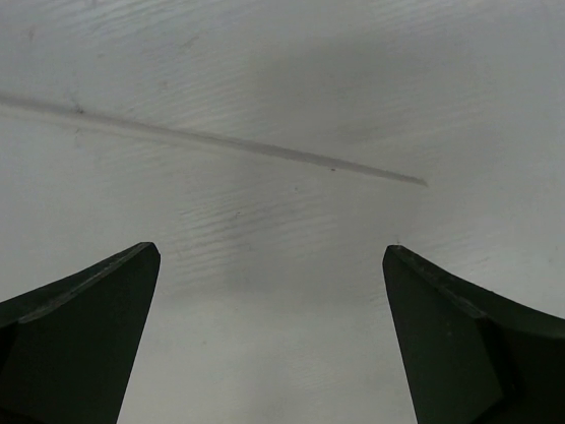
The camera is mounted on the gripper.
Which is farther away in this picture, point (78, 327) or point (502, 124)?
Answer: point (502, 124)
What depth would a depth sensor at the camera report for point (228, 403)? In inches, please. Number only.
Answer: 10.4
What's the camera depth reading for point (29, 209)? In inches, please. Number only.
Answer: 7.7
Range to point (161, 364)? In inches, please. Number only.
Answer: 9.7
